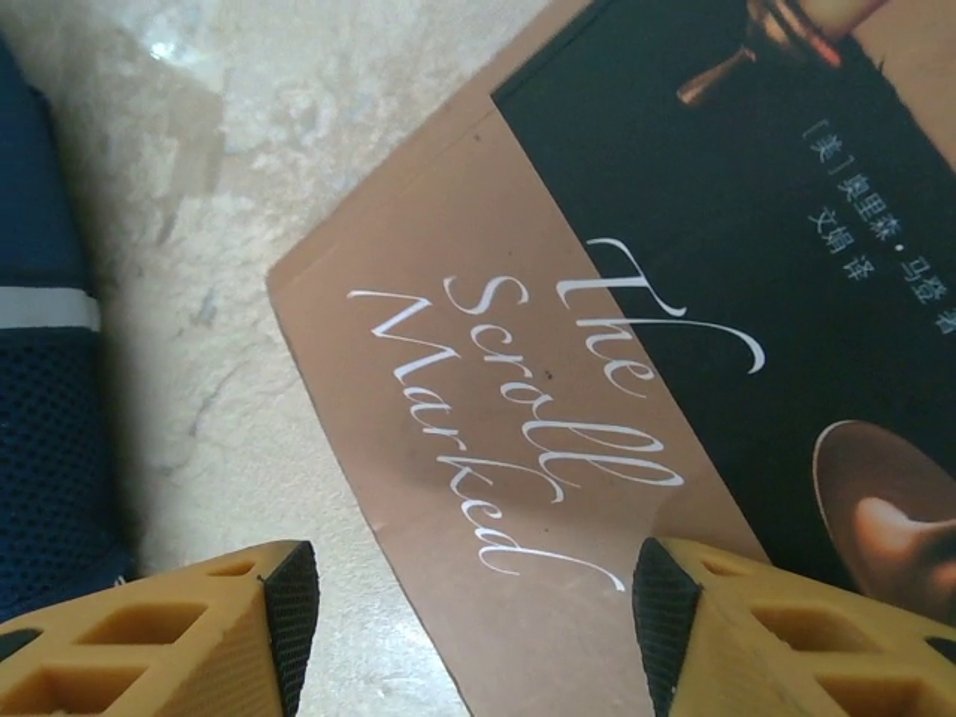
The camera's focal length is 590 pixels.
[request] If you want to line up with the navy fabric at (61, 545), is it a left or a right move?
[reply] Left
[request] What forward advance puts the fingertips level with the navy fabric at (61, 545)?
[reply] About 4.5 cm
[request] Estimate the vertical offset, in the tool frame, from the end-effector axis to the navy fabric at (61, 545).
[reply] Down: 3.7 cm
